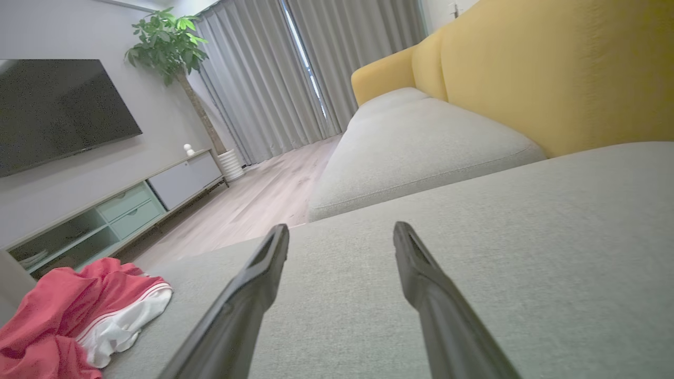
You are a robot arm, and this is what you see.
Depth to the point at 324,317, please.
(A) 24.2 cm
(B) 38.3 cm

A

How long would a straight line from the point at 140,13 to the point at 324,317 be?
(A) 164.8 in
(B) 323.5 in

A

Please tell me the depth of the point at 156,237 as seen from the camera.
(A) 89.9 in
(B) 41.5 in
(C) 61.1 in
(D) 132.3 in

A

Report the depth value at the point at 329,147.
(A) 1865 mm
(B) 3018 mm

B

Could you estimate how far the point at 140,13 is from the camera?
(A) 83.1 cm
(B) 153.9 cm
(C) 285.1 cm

C

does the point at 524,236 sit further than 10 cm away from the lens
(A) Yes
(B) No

A

